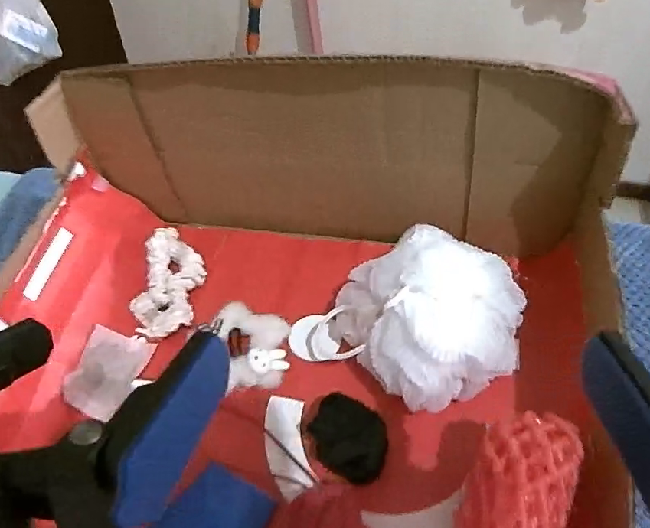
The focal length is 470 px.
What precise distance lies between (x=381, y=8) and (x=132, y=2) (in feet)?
2.746

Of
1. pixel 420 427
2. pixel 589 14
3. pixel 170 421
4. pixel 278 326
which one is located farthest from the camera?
pixel 589 14

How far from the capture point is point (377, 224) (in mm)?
306

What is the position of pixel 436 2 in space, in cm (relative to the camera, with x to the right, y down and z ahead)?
(25.6, -63.7, 99.6)

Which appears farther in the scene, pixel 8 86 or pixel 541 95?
pixel 8 86

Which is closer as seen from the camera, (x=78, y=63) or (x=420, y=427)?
(x=420, y=427)

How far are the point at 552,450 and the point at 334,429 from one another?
0.102 meters

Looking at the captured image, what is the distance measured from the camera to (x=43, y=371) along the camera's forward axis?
273 millimetres

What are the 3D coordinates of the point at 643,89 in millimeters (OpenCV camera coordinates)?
(825, -444, 958)

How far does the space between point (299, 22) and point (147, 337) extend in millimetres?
1086

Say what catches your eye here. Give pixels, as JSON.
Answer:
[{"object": "fluffy white mesh bath pouf", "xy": [442, 327]}]

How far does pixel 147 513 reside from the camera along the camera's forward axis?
0.075 meters

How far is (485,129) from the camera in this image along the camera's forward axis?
22.6 cm

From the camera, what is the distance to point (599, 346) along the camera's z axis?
9.2cm

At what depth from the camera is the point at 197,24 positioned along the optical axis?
126.9 cm

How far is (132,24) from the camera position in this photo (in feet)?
4.387

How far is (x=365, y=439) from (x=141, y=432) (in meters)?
0.157

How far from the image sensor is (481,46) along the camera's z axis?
1048mm
